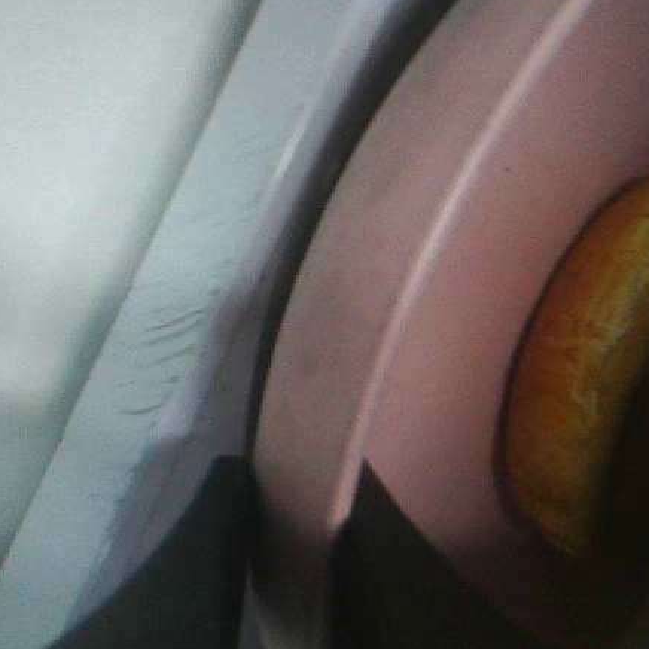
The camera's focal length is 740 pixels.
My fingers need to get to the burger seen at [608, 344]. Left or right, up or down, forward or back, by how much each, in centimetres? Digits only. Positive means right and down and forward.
(+7.5, -0.5, +5.3)
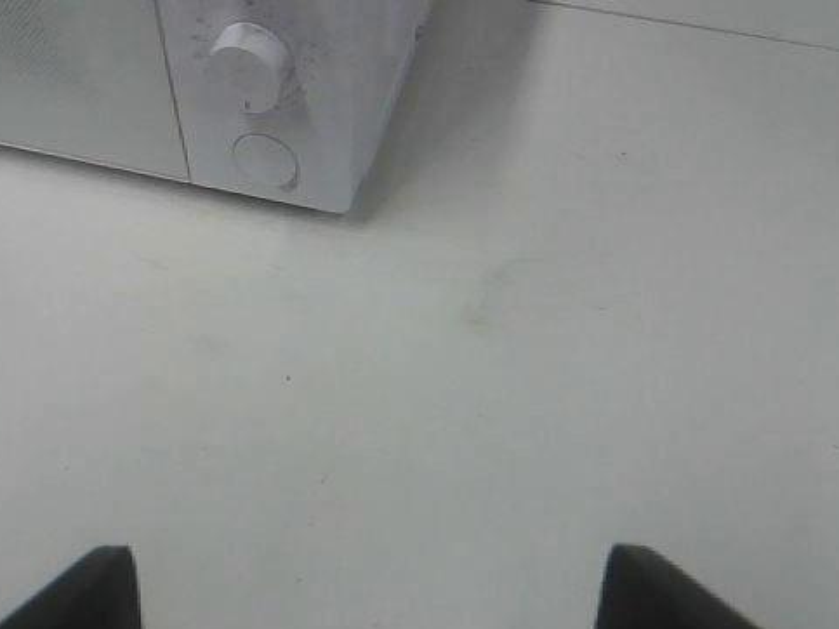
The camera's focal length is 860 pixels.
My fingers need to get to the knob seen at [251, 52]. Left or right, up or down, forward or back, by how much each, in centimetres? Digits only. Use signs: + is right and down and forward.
(-4.4, -7.1, +31.1)
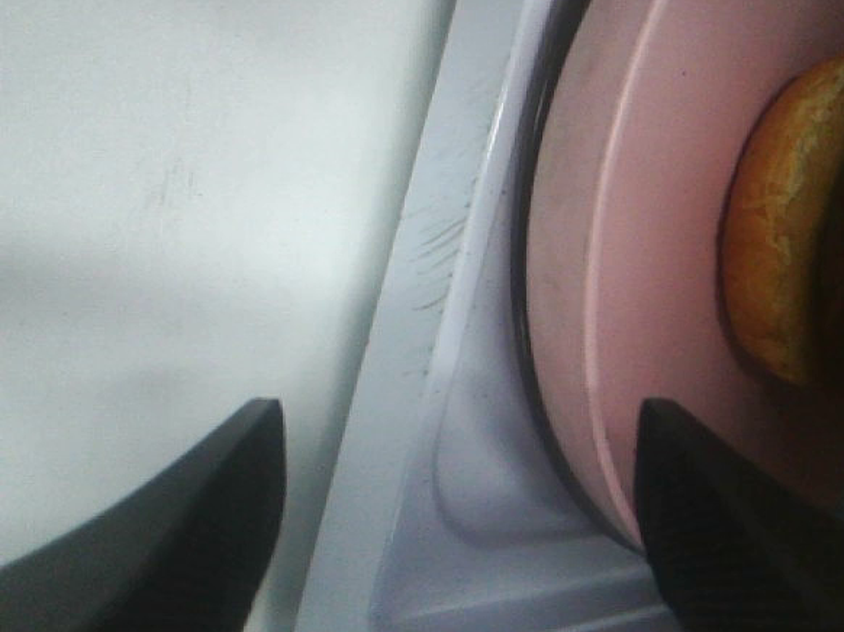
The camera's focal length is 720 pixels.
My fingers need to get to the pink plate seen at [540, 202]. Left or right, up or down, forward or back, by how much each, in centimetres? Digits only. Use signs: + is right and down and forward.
(+1.6, -3.0, +4.3)
